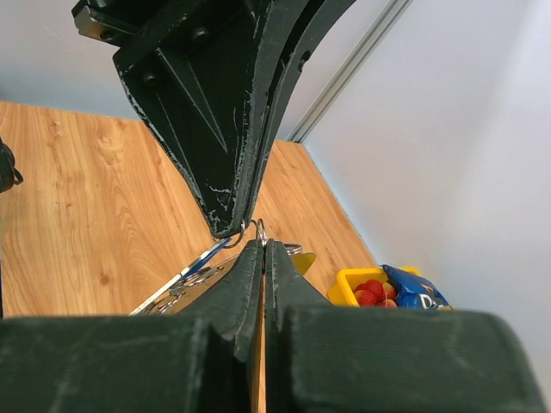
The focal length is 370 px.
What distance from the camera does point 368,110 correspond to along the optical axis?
2.963ft

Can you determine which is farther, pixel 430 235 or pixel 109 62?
pixel 430 235

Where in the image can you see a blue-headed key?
[204,259]

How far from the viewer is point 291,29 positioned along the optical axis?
0.13 meters

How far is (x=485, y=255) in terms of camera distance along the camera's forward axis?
708mm

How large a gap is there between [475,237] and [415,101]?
1.037 ft

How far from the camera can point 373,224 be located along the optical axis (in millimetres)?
891

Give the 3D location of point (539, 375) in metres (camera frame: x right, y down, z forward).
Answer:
(0.452, 0.290, 0.644)

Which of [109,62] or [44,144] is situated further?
[109,62]

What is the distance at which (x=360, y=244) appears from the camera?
0.88 m

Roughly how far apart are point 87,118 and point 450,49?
2.388 feet

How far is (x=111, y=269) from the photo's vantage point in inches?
19.84

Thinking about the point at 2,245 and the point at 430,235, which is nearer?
the point at 2,245

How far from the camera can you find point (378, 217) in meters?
0.88

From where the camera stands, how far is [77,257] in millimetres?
488

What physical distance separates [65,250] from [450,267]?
0.69 meters

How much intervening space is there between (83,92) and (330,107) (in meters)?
0.60

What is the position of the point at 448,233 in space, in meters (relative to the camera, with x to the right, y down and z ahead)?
(0.351, 0.055, 0.762)
